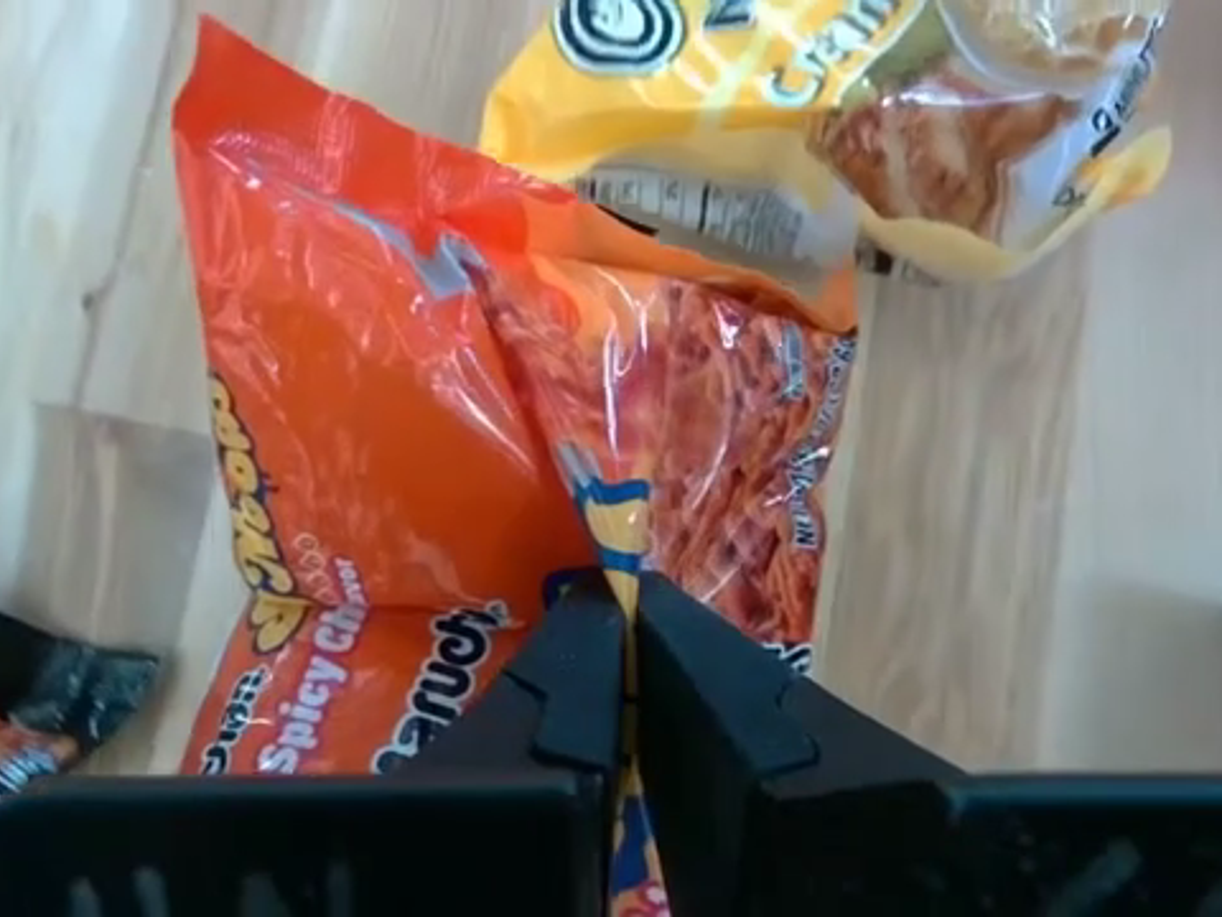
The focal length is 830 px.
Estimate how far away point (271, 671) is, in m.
0.111
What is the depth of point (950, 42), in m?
0.134
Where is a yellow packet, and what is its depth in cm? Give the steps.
Location: (805, 131)
Edge pixels: (482, 140), (1169, 140)
Apparent size = 1169 - 482 = 687 px
True size: about 10.8 cm
Depth = focal length * true size / apparent size = 830 * 10.8 / 687 = 13.0 cm
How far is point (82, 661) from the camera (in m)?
0.162
